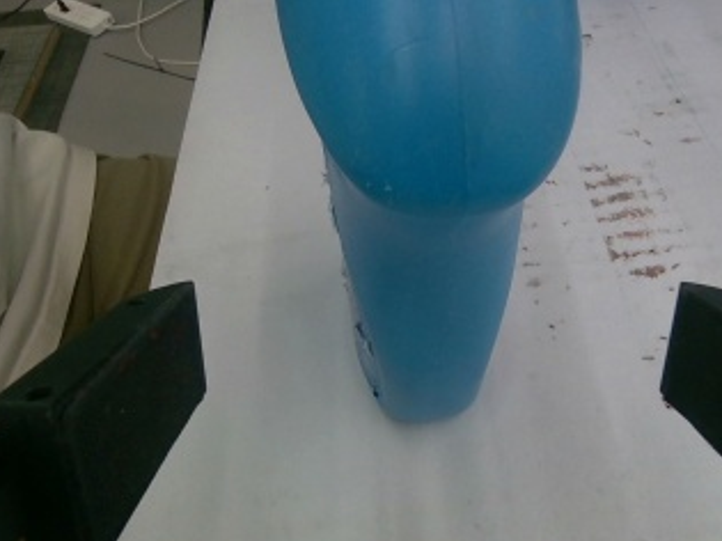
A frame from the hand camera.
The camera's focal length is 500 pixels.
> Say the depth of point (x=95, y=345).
0.072 m
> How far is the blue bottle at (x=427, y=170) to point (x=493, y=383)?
0.152 m
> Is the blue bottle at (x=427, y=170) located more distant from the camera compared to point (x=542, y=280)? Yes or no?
no
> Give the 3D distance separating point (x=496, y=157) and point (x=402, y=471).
0.151 m
